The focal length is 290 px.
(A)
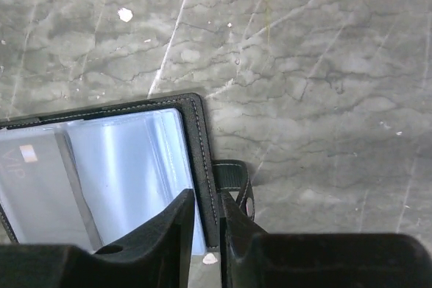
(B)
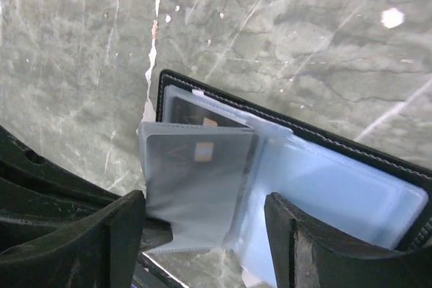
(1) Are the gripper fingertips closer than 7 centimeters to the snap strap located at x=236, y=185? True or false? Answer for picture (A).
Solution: true
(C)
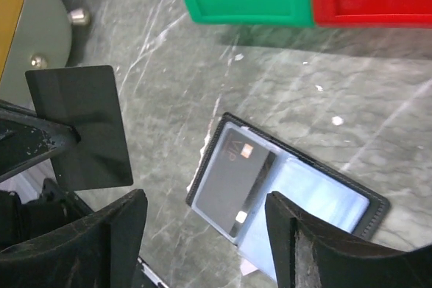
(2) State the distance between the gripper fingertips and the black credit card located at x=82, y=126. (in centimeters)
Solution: Right now, the black credit card located at x=82, y=126 is 10.5 centimeters from the gripper tips.
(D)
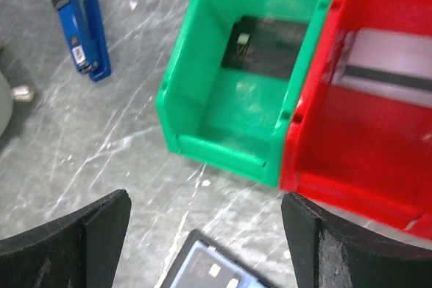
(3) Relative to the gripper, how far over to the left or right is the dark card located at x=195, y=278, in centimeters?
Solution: The lateral shift required before the jaws line up with the dark card located at x=195, y=278 is 1.9 centimeters left.
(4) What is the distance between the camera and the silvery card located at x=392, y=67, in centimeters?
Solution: Looking through the camera, the silvery card located at x=392, y=67 is about 26.0 centimeters away.
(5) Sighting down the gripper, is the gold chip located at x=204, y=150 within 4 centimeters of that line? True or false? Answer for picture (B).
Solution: true
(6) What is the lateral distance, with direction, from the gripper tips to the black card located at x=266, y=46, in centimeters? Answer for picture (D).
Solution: In the left-right direction, the black card located at x=266, y=46 is displaced from the claw by 5.6 centimeters right.
